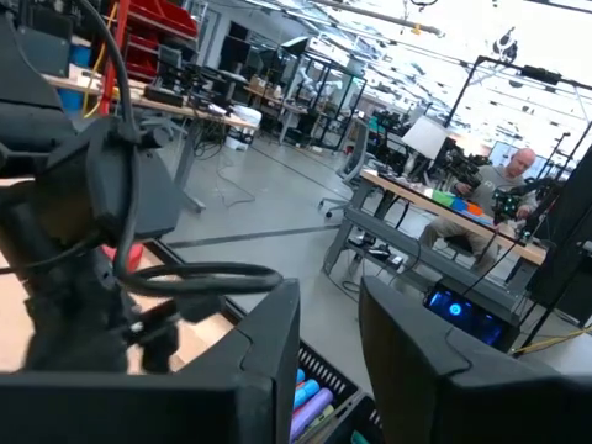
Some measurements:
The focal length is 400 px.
Input: What's the range from the camera to the spot at pixel column 357, row 333, in cm?
Output: Approx. 233 cm.
Input: At what distance from the camera does the spot at pixel column 227, row 183 appear, in cm?
Output: Approx. 400 cm.
Input: How distant is the spot at pixel column 412, row 265 from the spot at pixel column 100, row 174, in cm?
Output: Approx. 272 cm.
Input: Give the depth of the spot at pixel column 459, row 191 relative to the camera. I need it in cm.
Output: Approx. 261 cm.
Input: Which is farther away in this picture, the spot at pixel column 100, row 144 or the spot at pixel column 412, row 265?
Output: The spot at pixel column 412, row 265.
Input: Which object lies further away from the lens, the spot at pixel column 497, row 311 or the spot at pixel column 100, row 174?
Output: The spot at pixel column 497, row 311.
